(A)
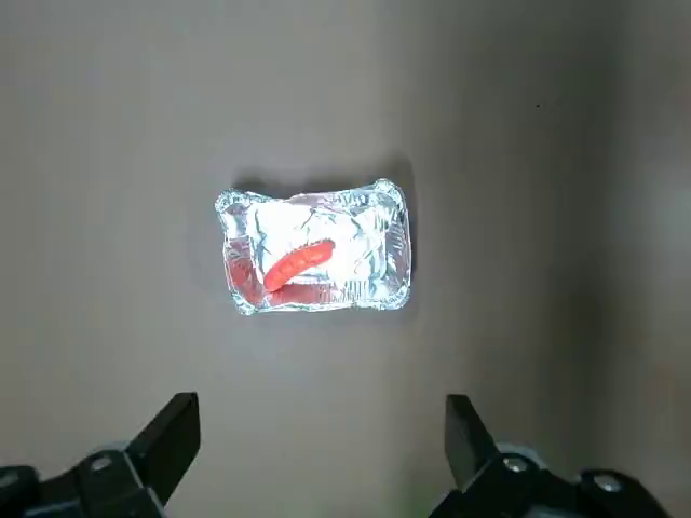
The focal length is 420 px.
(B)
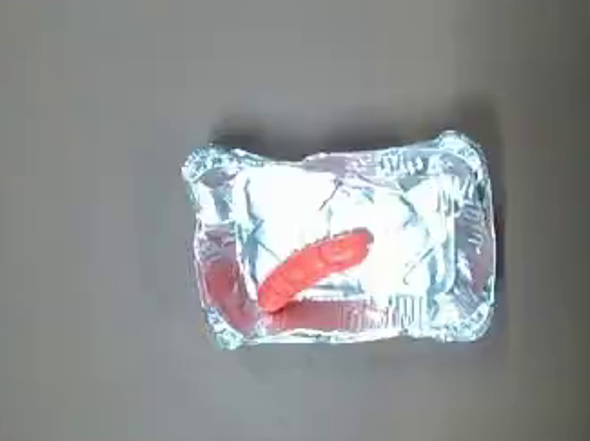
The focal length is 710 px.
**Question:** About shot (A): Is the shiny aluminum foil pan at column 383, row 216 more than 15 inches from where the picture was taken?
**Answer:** yes

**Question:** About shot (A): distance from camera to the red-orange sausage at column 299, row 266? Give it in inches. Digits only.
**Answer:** 20.9

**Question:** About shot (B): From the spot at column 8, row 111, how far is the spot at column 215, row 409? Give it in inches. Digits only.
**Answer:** 11.5

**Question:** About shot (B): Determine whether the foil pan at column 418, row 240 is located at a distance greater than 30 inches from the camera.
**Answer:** no

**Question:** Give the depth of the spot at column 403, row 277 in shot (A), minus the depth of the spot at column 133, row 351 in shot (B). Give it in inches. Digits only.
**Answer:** -3.4

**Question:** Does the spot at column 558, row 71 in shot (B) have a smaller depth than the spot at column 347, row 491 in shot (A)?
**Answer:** yes

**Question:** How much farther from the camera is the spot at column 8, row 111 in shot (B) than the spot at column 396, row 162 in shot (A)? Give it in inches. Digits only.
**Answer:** 3.1

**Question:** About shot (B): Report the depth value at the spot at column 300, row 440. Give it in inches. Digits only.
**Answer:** 23.4

